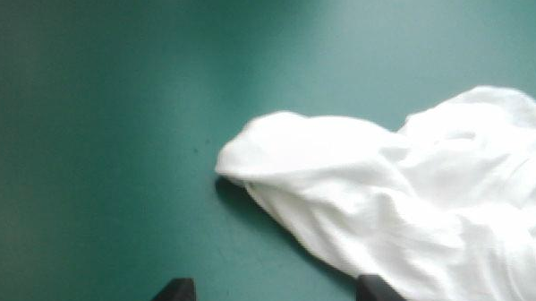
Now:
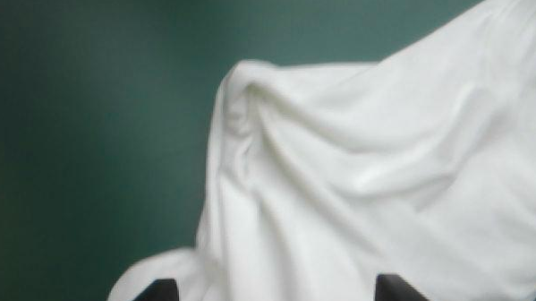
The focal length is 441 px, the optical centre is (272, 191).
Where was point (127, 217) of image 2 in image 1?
[244, 59]
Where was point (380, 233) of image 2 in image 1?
[430, 112]
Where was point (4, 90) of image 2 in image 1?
out of view
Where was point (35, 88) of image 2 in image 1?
out of view
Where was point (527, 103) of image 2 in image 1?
out of view
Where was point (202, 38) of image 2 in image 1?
out of view
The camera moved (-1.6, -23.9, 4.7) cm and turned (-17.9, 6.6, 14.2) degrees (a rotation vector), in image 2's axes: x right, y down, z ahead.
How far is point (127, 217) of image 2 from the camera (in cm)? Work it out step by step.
Same point in image 1: (244, 59)
Lens distortion: small
Corrected for the turn = (244, 59) rotated by (17.9, -6.6, -14.2) degrees = (127, -95)
Parallax in y = -95 - 217 = -312 px
Pixels from centre = -95 - 191 = -286 px
Depth = (focal length * move down - pixels from centre * move ahead) / parallax = (441 * (-23.9) - (-286) * 4.7) / (-312) = (-10539.9 - (-1344.2)) / (-312) = -9195.7 / (-312) = 29.5 cm
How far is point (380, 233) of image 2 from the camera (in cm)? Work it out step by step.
Same point in image 1: (430, 112)
Lens distortion: small
Corrected for the turn = (430, 112) rotated by (17.9, -6.6, -14.2) degrees = (347, -73)
Parallax in y = -73 - 233 = -306 px
Pixels from centre = -73 - 191 = -264 px
Depth = (focal length * move down - pixels from centre * move ahead) / parallax = (441 * (-23.9) - (-264) * 4.7) / (-306) = (-10539.9 - (-1240.8)) / (-306) = -9299.1 / (-306) = 30.4 cm
